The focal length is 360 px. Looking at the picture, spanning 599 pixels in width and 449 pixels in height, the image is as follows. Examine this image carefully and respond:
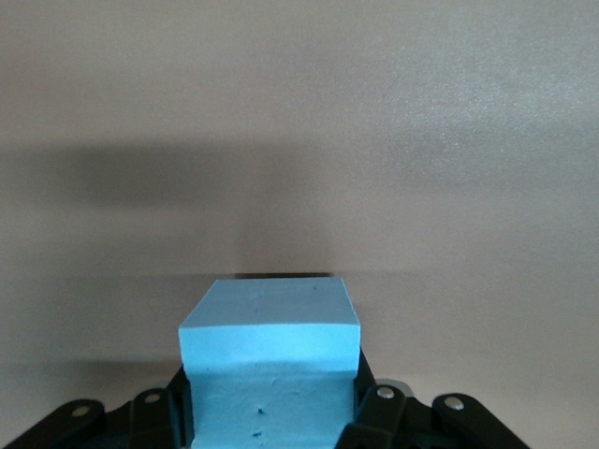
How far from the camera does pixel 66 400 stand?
0.213 m

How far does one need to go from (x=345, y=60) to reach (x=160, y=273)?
0.140m

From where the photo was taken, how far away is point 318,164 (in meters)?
0.173

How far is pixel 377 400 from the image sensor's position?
0.109 m

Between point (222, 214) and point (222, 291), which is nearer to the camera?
point (222, 291)

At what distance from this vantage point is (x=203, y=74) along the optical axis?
166 millimetres

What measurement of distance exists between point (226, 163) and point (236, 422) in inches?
4.40

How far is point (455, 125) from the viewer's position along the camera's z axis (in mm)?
166

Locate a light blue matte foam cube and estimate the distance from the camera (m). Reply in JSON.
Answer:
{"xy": [270, 369], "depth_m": 0.121}

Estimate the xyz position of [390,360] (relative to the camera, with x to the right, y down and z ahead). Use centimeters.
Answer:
(4.8, 7.3, 19.6)

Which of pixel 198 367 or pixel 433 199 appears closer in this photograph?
pixel 198 367

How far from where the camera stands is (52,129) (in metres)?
0.176

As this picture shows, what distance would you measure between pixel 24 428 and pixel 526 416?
0.295 m

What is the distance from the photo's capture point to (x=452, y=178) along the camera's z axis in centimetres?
17.2

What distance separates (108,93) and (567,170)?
0.721 ft

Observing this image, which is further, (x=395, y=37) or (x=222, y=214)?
(x=222, y=214)

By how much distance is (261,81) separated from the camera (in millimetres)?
166

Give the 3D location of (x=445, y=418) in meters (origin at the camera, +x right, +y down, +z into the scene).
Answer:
(0.040, 0.053, 0.099)
